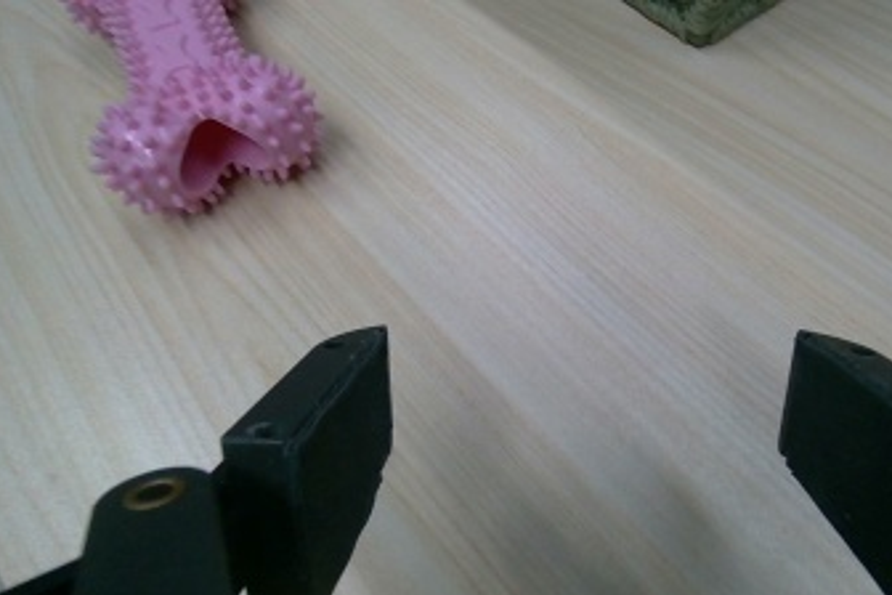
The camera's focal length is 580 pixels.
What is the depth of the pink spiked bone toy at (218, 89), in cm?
14.3
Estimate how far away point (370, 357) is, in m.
0.09
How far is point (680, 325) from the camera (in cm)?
14.7
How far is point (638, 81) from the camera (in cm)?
18.9
